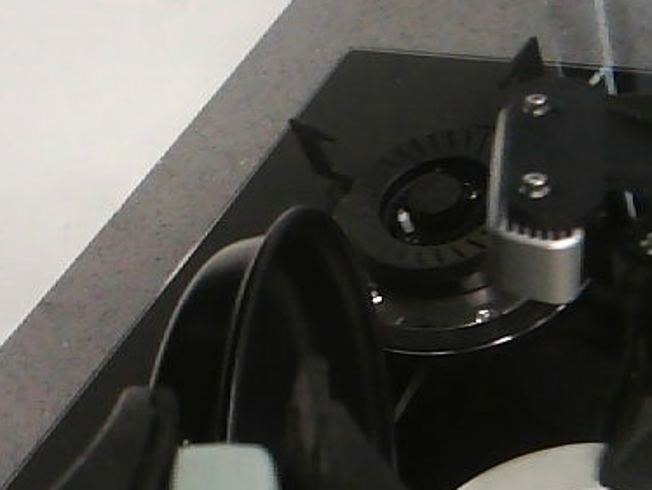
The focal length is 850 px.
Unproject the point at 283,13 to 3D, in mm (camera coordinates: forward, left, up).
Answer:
(773, 39, 208)

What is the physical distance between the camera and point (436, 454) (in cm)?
42.8

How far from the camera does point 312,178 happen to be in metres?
0.606

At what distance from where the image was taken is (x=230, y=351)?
0.503 feet

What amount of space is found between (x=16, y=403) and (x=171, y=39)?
302 millimetres

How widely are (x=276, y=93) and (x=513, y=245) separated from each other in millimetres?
485

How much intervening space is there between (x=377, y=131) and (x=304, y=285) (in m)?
0.395

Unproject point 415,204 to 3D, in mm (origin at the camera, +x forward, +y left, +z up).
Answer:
(496, -51, 23)

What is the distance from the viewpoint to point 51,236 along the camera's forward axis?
0.616 metres

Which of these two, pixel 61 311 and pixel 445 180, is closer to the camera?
pixel 445 180

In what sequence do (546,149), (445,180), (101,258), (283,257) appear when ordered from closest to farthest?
(283,257) → (546,149) → (445,180) → (101,258)

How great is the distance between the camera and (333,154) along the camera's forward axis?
0.613m

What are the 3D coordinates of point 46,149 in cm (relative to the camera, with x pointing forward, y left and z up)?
(59.5, 19.9, 6.8)

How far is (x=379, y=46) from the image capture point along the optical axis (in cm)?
68.6

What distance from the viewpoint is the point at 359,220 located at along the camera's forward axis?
507 millimetres

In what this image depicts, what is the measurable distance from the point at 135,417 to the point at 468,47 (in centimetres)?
57.6

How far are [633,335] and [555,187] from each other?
75 millimetres

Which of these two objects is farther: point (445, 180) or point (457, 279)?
point (445, 180)

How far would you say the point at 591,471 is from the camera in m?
0.325

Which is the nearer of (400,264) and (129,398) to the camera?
(129,398)

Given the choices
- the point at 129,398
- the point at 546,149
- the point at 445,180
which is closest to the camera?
the point at 129,398

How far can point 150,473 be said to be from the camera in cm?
9.4

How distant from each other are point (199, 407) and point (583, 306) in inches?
13.54
